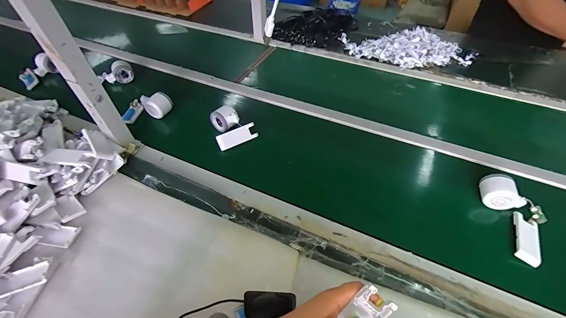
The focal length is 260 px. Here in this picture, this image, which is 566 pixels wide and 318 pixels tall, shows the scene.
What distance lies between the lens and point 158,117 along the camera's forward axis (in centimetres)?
72.2

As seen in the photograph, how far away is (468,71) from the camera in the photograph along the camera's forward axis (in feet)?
3.002

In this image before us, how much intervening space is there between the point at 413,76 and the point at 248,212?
754 millimetres

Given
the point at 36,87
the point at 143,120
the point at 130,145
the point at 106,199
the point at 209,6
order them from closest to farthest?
the point at 106,199, the point at 130,145, the point at 143,120, the point at 36,87, the point at 209,6

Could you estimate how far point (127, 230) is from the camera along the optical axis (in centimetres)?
50.0

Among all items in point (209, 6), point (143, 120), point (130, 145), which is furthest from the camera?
point (209, 6)

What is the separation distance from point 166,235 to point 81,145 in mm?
291

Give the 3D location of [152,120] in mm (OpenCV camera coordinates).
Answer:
(-378, -110, 743)

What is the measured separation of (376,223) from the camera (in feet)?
2.678

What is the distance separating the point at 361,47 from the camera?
980 millimetres

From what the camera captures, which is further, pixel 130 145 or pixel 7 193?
pixel 130 145

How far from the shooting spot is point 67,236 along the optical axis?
470 millimetres

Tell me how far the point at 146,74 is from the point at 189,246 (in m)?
0.613

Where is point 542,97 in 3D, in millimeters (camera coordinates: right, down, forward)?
(813, -192, 801)

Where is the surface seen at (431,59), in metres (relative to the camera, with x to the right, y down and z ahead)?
(0.535, -0.358, 0.923)

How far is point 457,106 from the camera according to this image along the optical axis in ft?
2.573

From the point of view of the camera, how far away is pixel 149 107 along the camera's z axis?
694mm

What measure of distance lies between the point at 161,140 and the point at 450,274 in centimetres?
76.1

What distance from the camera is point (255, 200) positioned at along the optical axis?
21.47 inches

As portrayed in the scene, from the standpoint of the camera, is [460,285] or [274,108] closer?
[460,285]

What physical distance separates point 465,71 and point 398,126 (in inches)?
14.65

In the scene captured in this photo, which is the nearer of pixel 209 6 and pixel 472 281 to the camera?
pixel 472 281

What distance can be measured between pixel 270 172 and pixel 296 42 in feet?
1.877
